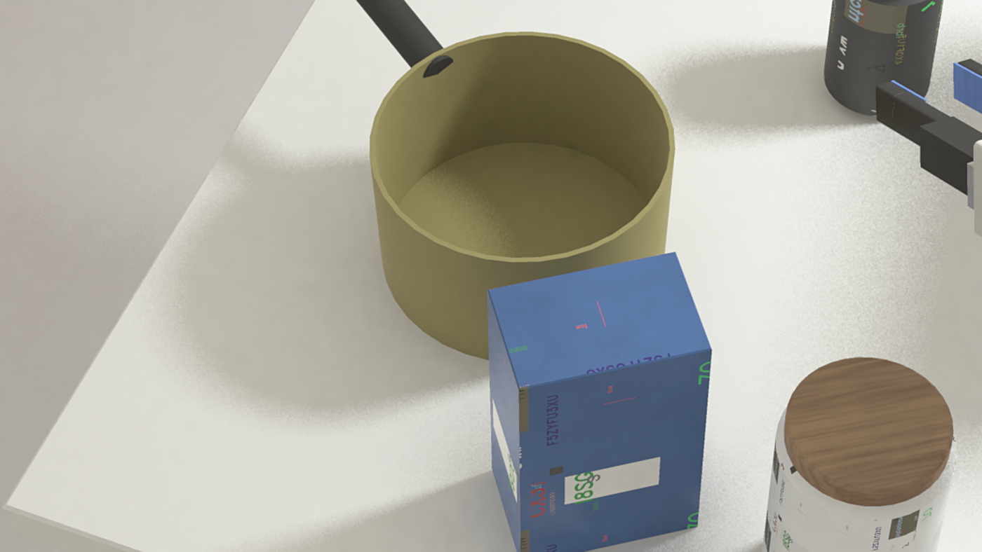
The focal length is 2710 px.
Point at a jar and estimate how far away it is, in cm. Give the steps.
Pixel: (861, 461)
Opposite edges: (774, 449), (953, 470)
Apparent span = √((953 − 774)² + (470 − 449)²) = 180 px
True span ≈ 8.7 cm
Depth = focal length × true span ÷ apparent span = 2710 × 8.7 ÷ 180 = 131.0 cm
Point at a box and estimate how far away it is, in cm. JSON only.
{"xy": [598, 405], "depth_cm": 134.7}
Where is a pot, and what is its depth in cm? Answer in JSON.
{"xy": [510, 168], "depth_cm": 161.4}
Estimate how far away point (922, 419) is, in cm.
131.9
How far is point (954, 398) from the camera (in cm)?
151.0
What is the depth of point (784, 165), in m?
1.617
